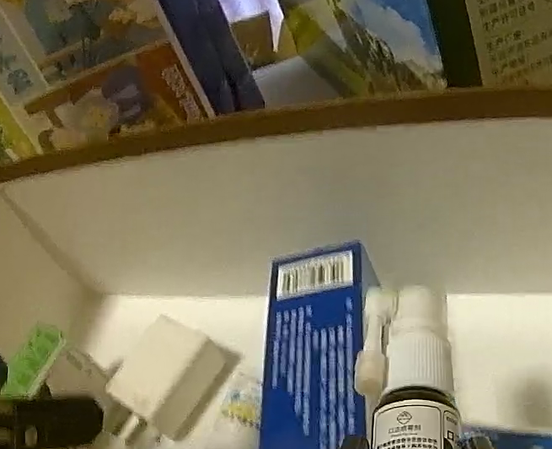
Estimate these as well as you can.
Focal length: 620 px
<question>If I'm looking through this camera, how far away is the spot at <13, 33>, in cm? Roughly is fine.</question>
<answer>34</answer>
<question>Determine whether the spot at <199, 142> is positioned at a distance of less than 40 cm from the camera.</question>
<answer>yep</answer>
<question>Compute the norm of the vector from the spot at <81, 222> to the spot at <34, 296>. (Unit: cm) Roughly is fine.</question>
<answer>6</answer>
